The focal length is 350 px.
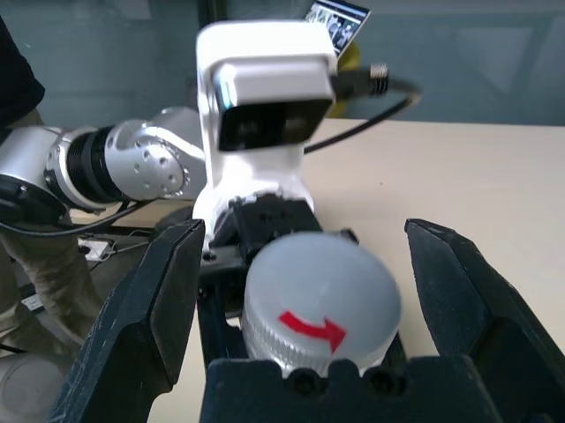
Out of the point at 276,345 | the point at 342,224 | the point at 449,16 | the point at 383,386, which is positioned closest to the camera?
the point at 383,386

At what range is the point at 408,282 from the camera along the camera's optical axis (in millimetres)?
344

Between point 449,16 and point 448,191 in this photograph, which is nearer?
point 448,191

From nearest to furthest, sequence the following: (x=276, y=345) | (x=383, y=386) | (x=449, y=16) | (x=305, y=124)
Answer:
1. (x=383, y=386)
2. (x=276, y=345)
3. (x=305, y=124)
4. (x=449, y=16)

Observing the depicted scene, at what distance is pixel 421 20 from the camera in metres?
1.034

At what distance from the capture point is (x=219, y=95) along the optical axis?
0.145 meters

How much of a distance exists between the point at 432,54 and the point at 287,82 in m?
1.154

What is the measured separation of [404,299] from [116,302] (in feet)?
0.992

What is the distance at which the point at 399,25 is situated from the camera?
1044mm

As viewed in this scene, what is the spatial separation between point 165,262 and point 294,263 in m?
0.047

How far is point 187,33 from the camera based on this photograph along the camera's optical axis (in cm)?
113.4

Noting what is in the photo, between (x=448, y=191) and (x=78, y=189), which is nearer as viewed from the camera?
(x=78, y=189)

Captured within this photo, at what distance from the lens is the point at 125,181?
253 millimetres

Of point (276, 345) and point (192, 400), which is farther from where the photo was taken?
point (192, 400)

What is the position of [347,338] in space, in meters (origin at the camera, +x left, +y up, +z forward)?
(-0.022, -0.039, 0.106)

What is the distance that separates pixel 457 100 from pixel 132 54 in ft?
3.698

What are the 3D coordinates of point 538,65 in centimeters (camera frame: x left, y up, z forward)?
(-84.4, 47.2, 110.0)

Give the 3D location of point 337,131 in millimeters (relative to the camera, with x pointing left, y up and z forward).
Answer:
(-113, 147, 636)

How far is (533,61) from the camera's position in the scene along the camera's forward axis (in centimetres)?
109.0

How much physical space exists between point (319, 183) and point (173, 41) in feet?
3.064

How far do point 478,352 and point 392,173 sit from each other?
46.1 centimetres

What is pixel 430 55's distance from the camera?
1.091 meters

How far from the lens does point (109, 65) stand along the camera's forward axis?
1.219 m
